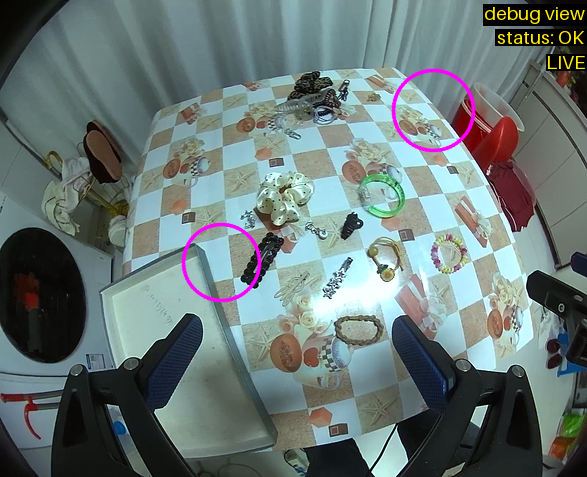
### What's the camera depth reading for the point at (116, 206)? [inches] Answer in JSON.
{"result_in": 35.4}

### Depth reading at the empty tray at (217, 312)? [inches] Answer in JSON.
{"result_in": 10.7}

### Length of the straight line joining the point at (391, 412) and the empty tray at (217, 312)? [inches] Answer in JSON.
{"result_in": 11.0}

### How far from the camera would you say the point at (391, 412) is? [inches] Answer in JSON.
{"result_in": 9.3}

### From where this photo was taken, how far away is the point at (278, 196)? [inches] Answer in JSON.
{"result_in": 11.7}

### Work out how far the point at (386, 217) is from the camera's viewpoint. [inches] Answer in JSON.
{"result_in": 13.1}

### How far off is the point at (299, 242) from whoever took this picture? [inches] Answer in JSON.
{"result_in": 12.9}

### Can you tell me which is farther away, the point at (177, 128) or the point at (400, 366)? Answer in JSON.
{"result": "point at (177, 128)"}

